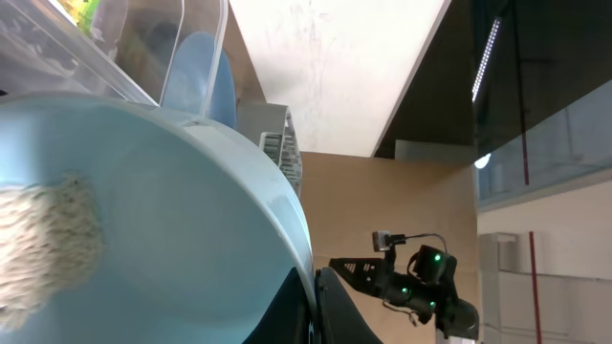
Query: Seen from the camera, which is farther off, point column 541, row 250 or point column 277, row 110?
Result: point column 541, row 250
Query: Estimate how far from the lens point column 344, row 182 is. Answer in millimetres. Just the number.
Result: 1238
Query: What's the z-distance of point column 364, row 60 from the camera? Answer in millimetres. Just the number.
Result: 655
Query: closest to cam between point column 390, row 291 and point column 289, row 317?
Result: point column 289, row 317
